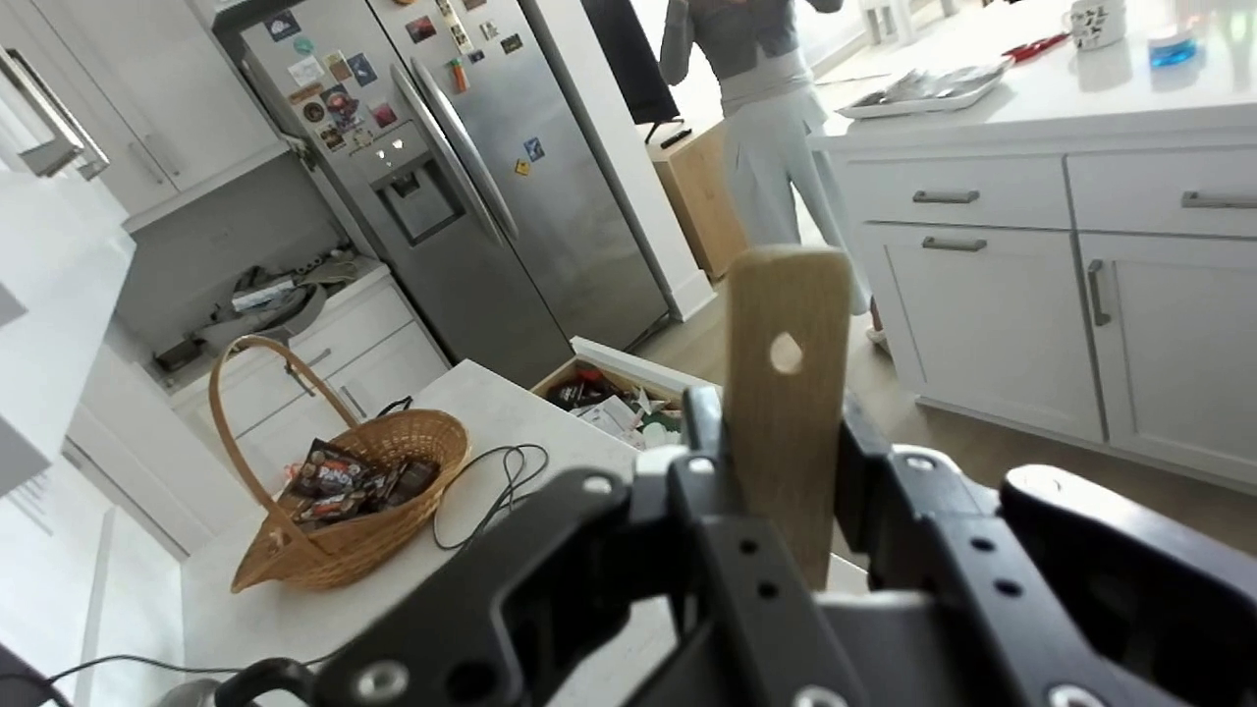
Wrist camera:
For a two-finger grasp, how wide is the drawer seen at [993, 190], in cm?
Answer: Around 14.6 cm, I'd say.
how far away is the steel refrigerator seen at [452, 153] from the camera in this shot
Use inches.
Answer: 98.3 in from the camera.
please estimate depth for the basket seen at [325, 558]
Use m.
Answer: 0.947 m from the camera.
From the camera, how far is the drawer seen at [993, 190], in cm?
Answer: 146.5 cm from the camera.
